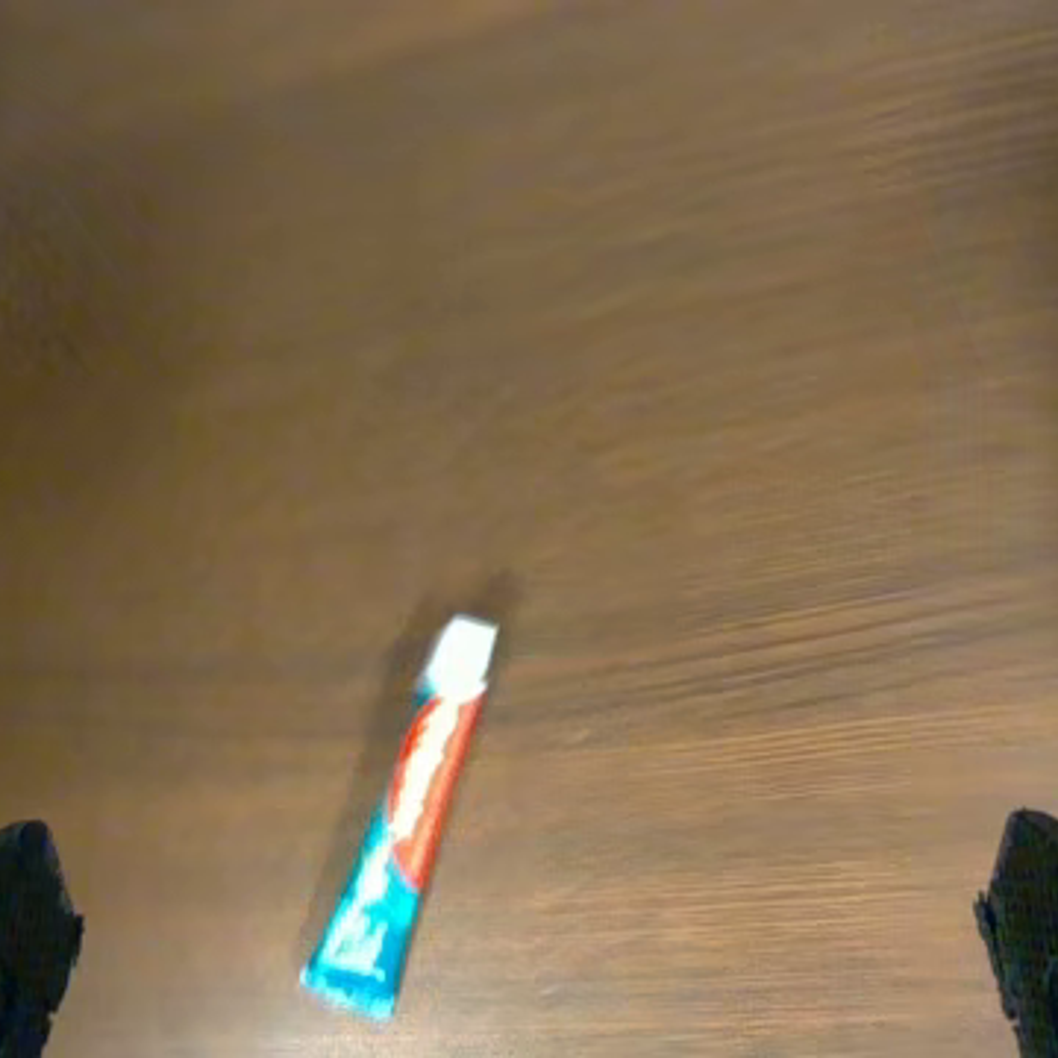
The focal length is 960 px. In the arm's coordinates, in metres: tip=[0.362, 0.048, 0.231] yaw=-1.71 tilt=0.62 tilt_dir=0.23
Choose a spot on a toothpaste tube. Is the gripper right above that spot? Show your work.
Toothpaste tube: at (354, 968)
Where the gripper would land: (706, 709)
Gap right in the image ≈ -0.121 m
Gap up in the image ≈ -0.093 m
Image right, in the arm's axes = (cos(yaw), sin(yaw)) = (cos(-1.71), sin(-1.71)) = (-0.139, -0.990)
Image up, in the arm's axes = (-sin(yaw), cos(yaw)) = (0.990, -0.139)
Move = gap right × image right + gap up × image up = -0.121 × (-0.139, -0.990) + (-0.093) × (0.990, -0.139) = (-0.075, 0.133) m
Target = tip + move = (0.362, 0.048) + (-0.075, 0.133) = (0.287, 0.181) m
Length of the move = √((-0.075)² + 0.133²) = 0.153 m
Lined up (within 0.02 m)? 0.153 ≥ 0.02, so no
